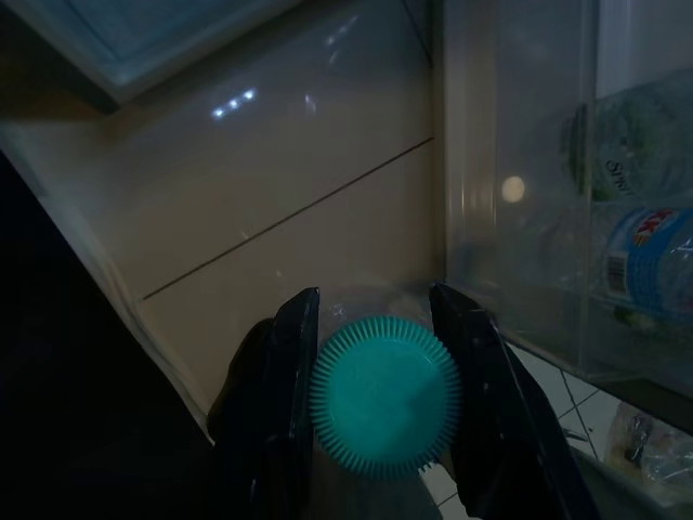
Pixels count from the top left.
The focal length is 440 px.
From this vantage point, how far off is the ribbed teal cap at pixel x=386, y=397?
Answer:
80 mm
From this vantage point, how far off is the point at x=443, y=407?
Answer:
80 mm
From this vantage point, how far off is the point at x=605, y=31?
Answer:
303 mm
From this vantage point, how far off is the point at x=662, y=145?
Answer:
264 mm
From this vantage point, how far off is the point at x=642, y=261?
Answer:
247 mm
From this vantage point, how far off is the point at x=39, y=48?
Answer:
400 mm
